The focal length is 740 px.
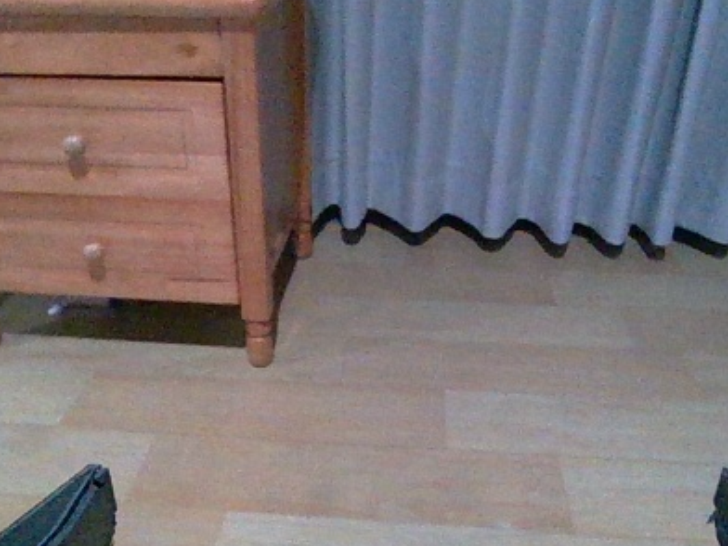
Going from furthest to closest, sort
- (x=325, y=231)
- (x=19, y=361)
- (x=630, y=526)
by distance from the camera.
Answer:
(x=325, y=231) → (x=19, y=361) → (x=630, y=526)

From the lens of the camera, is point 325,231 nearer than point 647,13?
No

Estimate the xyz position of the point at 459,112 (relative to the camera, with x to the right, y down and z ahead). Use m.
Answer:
(0.144, -0.242, 1.143)

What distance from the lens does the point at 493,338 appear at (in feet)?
3.73

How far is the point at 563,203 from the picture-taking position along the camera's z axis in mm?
1207

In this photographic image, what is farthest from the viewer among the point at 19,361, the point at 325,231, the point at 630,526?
the point at 325,231

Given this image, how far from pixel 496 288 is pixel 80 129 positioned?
0.70m

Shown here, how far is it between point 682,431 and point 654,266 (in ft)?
1.49

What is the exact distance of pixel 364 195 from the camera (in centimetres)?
121.1

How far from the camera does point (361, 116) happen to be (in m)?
1.14

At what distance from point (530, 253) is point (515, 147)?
0.853ft

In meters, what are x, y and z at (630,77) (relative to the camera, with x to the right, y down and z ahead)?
(0.393, -0.288, 1.119)

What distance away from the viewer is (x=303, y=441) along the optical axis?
0.93 m

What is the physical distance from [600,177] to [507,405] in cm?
43.1

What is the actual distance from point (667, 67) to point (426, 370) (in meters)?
0.57

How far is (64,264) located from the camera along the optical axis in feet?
2.95

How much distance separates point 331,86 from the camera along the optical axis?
3.692ft

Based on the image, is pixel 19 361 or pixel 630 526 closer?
pixel 630 526

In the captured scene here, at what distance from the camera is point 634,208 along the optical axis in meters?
1.24

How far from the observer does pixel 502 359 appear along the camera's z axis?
1093 millimetres

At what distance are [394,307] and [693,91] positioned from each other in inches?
21.41

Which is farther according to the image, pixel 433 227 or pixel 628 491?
pixel 433 227

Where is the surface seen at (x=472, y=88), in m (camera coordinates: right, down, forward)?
(0.161, -0.273, 1.123)
